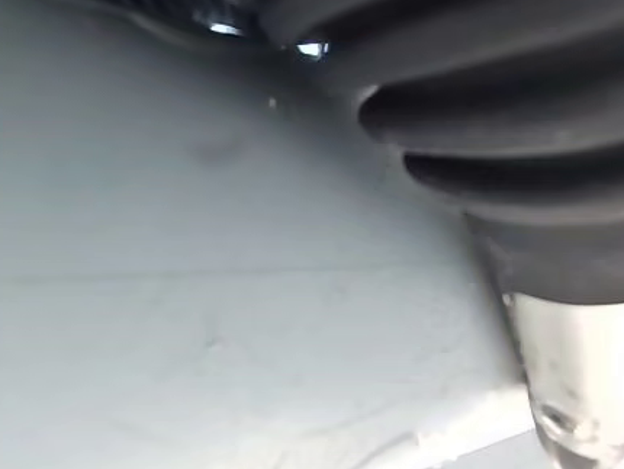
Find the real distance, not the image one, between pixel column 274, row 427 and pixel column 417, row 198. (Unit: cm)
4.6 centimetres
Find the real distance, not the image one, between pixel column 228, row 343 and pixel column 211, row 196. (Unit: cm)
2.3 centimetres
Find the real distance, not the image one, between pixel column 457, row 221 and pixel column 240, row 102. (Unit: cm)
4.4 centimetres
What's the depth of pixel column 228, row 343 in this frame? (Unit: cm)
6.8 centimetres
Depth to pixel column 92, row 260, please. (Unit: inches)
2.4 inches
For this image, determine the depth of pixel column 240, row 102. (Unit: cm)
7.0 centimetres
